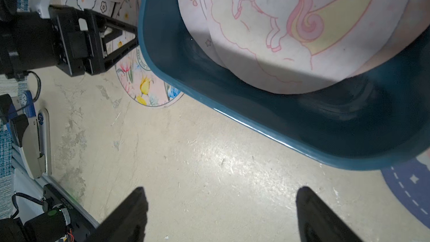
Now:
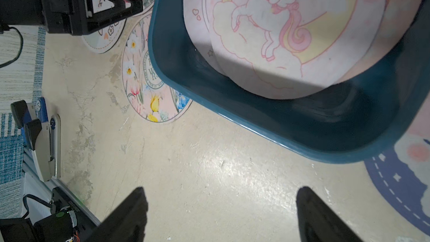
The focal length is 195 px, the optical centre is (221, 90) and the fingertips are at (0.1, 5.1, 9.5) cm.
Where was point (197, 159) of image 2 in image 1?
[195, 156]
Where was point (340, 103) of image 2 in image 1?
[355, 98]
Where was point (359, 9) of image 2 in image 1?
out of view
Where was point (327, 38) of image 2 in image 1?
[343, 26]
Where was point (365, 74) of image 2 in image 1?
[384, 66]
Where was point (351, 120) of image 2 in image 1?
[368, 118]
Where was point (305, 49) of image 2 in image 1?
[316, 39]
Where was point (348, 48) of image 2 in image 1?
[365, 37]
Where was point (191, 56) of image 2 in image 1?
[187, 46]
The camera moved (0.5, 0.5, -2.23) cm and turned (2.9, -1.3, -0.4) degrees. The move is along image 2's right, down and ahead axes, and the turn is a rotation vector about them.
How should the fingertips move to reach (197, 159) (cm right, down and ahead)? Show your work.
Match in image 1: (195, 156)
Lens distortion: small
With the camera's turn undone = (195, 156) rotated by (-2.9, 1.3, 0.4) degrees = (199, 167)
Parallax in y = 167 − 159 = 8 px, too small to triangulate
Estimated depth ≈ 29.6 cm
Right of the camera ≈ -3.7 cm
Down from the camera ≈ 9.7 cm
From the fingertips = (right, down, depth) − fingertips = (-3.7, 9.7, 29.6) − (0.1, 5.1, 9.5) = (-3.8, 4.6, 20.1) cm
Would closing now pinch that exact spot? no
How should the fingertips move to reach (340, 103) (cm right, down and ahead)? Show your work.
Match in image 1: (355, 98)
Lens distortion: small
With the camera's turn undone = (355, 98) rotated by (-2.9, 1.3, 0.4) degrees = (362, 109)
Parallax in x = 362 − 340 = 22 px
Pixels from centre = 362 − 221 = 141 px
Depth = (focal length × move right − pixels from centre × move ahead) ÷ parallax = (195 × 0.5 − 141 × (-2.23)) ÷ 22 = (97.5 − (-314.43)) ÷ 22 = 411.93 ÷ 22 = 18.7 cm
Right of the camera = (x − centre x) × depth ÷ focal length = (340 − 221) × 18.7 ÷ 195 = 11.4 cm
Down from the camera = (y − centre y) × depth ÷ focal length = (103 − 90) × 18.7 ÷ 195 = 1.2 cm
From the fingertips = (right, down, depth) − fingertips = (11.4, 1.2, 18.7) − (0.1, 5.1, 9.5) = (11.3, -3.9, 9.2) cm
Would closing now pinch that exact spot? no
